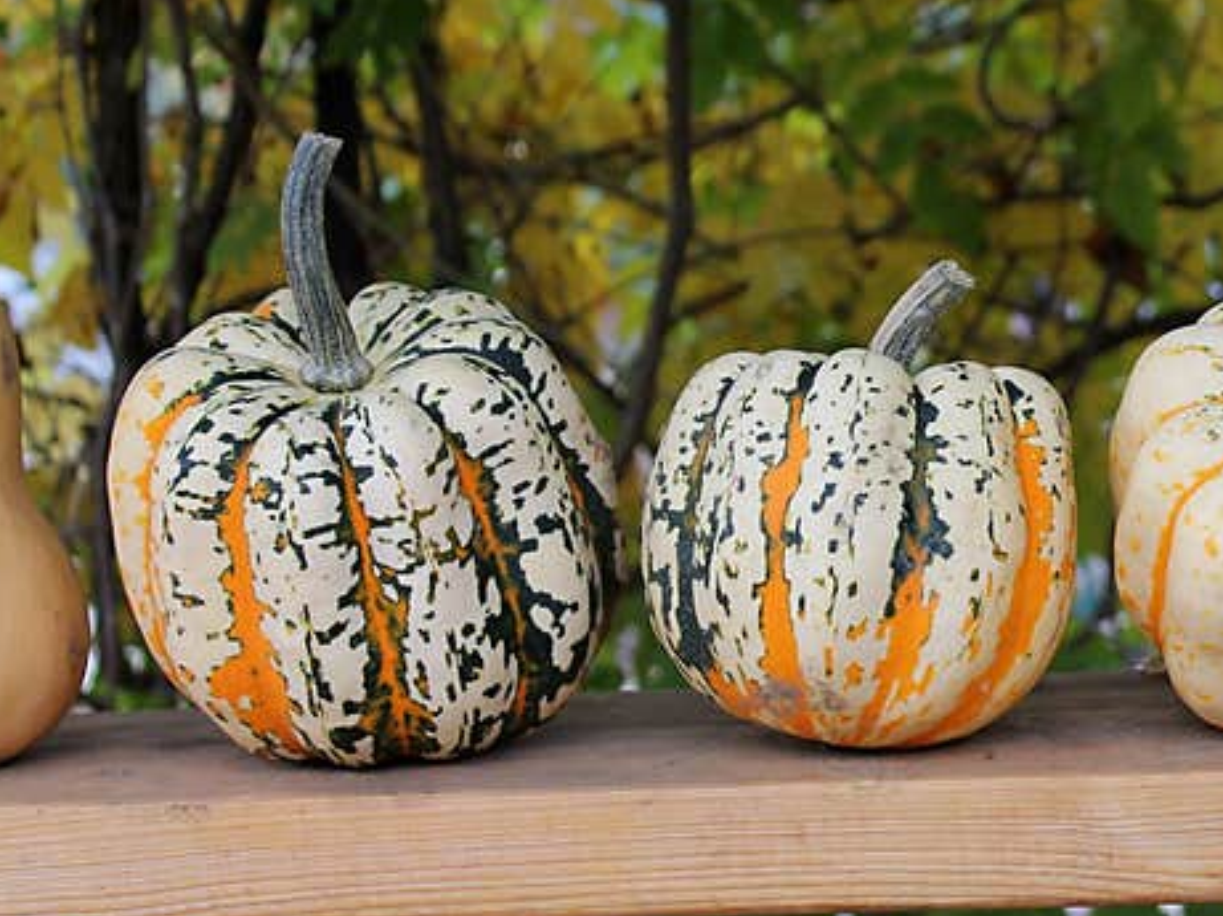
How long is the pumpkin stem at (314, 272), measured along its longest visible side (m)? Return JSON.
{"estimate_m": 0.064}
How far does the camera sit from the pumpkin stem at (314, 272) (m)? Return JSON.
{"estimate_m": 0.925}
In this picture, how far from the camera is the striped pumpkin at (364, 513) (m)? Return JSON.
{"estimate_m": 0.895}
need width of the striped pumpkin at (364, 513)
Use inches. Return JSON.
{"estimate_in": 4.9}
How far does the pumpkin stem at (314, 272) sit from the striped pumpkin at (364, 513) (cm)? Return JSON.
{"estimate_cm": 7.1}
